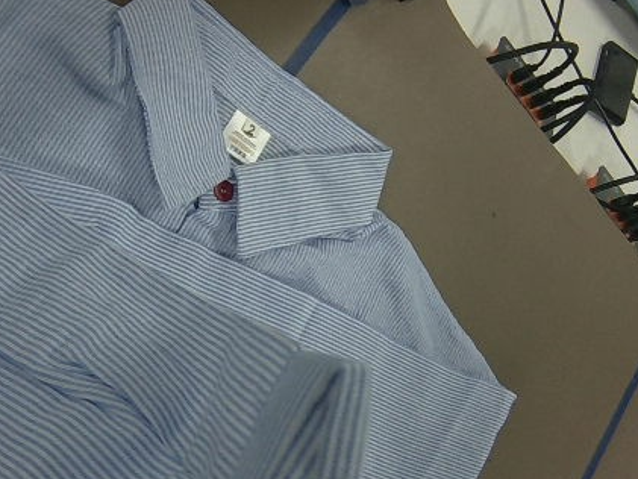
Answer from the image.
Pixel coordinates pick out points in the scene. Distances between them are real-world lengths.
Input: Between the spot at (x=569, y=235) and the spot at (x=379, y=463), what's the distance?
Output: 0.237 m
Input: Which has the larger depth value, the spot at (x=20, y=53) or the spot at (x=569, y=235)?
Output: the spot at (x=569, y=235)
Input: How long would a straight line from the spot at (x=272, y=56) to the spot at (x=137, y=205) be?
Output: 0.123 m
Input: How much distance lies between the spot at (x=20, y=53) and the spot at (x=396, y=311), point to point?
Output: 0.271 m
Input: what depth is the spot at (x=272, y=56) at
Output: 0.418 m
